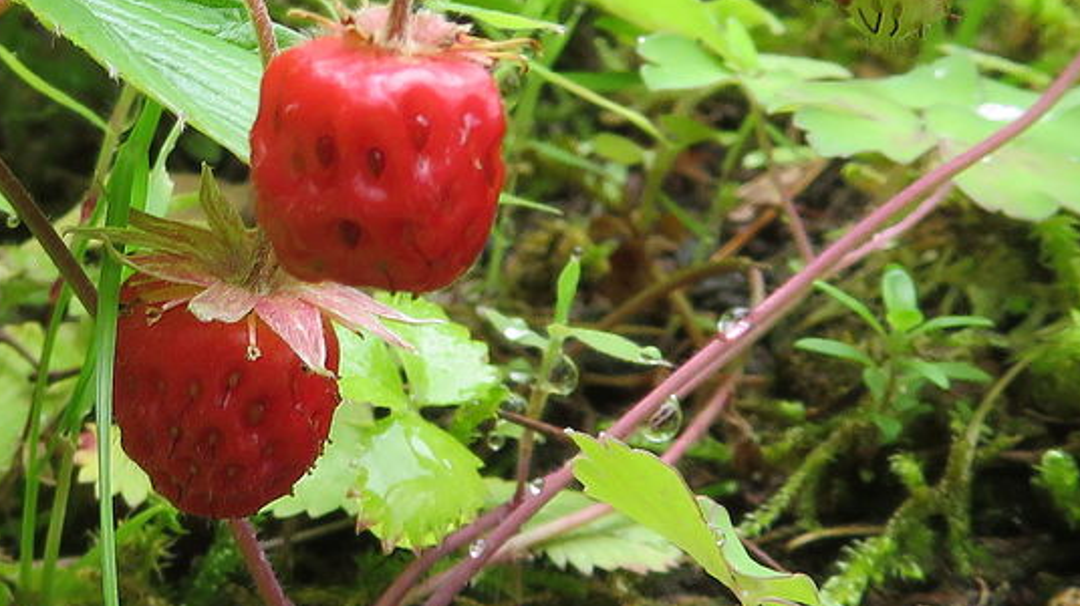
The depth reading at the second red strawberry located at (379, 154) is 9.1 centimeters.
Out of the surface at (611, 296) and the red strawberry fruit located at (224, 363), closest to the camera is the red strawberry fruit located at (224, 363).
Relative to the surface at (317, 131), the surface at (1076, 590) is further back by 4.3 centimeters.
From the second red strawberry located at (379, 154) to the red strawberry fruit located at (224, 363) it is 1.7 centimeters.
